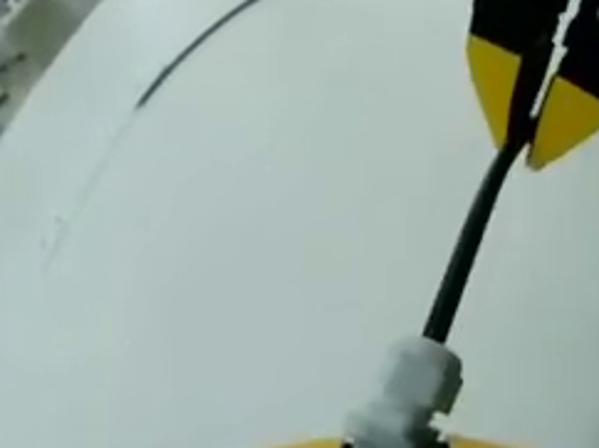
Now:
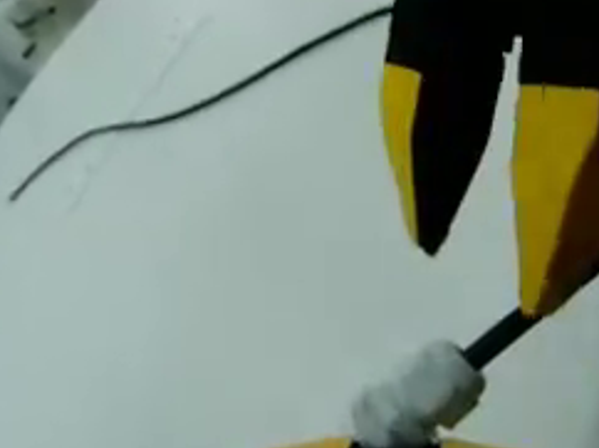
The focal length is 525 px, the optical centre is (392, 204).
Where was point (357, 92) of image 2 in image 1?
[317, 132]
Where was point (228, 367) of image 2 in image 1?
[209, 413]
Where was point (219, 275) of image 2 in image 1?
[193, 323]
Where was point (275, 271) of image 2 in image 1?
[247, 316]
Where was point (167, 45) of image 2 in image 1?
[132, 92]
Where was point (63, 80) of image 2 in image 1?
[34, 130]
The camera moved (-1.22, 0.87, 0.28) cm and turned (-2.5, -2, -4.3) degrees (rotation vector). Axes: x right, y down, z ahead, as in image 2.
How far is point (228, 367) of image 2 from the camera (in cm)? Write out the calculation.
Match in image 1: (209, 413)
Lens distortion: too large to triangulate
Estimated depth ≈ 29.1 cm
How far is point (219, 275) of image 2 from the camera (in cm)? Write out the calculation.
Match in image 1: (193, 323)
Lens distortion: too large to triangulate
Estimated depth ≈ 33.6 cm
